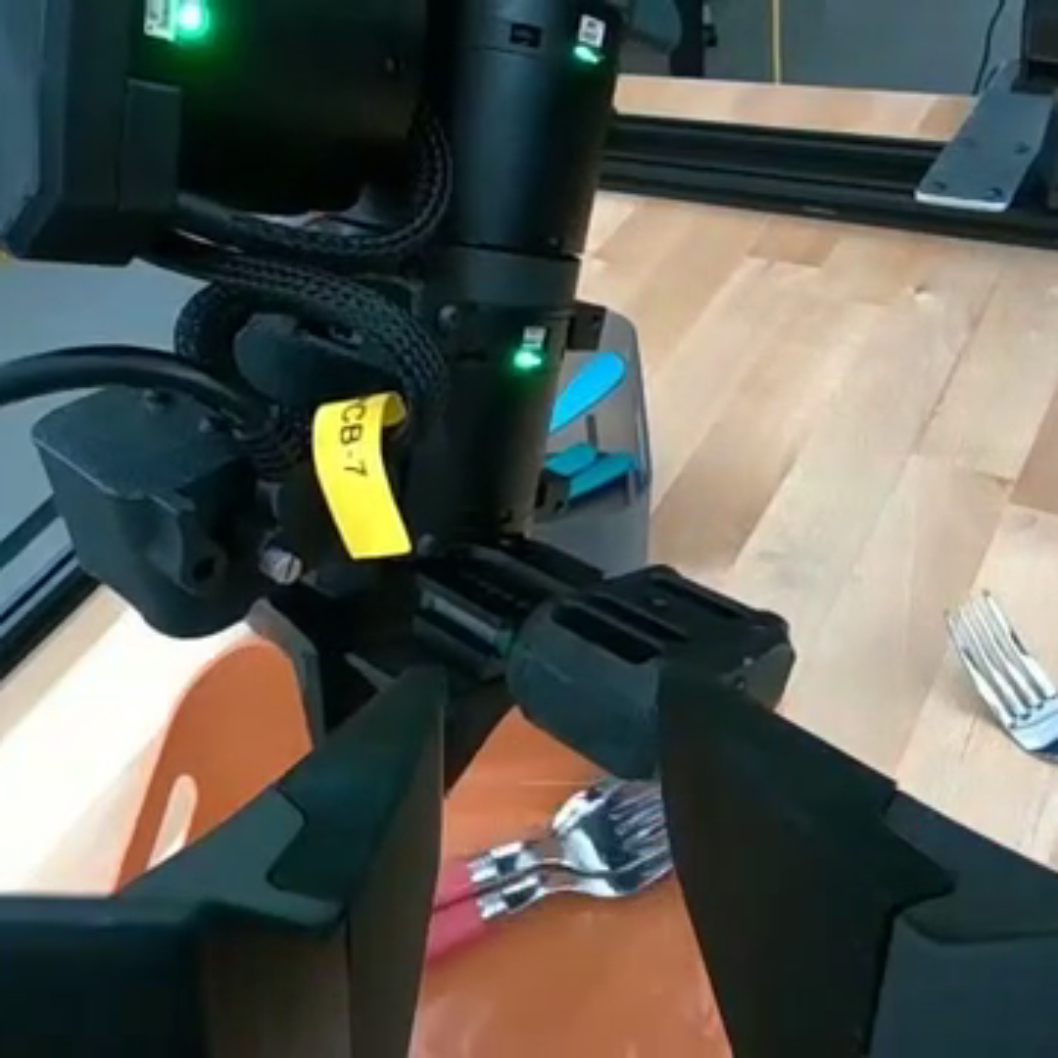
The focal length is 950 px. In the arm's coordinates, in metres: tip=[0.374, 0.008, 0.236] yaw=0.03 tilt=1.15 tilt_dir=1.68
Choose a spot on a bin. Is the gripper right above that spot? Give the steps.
Bin: at (218, 768)
Spot straight below the gripper: below the image
Gap right in the image ≈ -0.139 m
Gap up in the image ≈ 0.132 m
Image right, in the arm's axes = (cos(yaw), sin(yaw)) = (cos(0.03), sin(0.03)) = (1.000, 0.030)
Image up, in the arm's axes = (-sin(yaw), cos(yaw)) = (-0.030, 1.000)
Move = gap right * image right + gap up * image up = -0.139 * (1.000, 0.030) + 0.132 * (-0.030, 1.000) = (-0.143, 0.128) m
Target = tip + move = (0.374, 0.008) + (-0.143, 0.128) = (0.231, 0.136) m
Distance to move = sqrt((-0.143)^2 + 0.128^2) = 0.192 m
Lined up (within 0.02 m)? 0.192 >= 0.02, so no
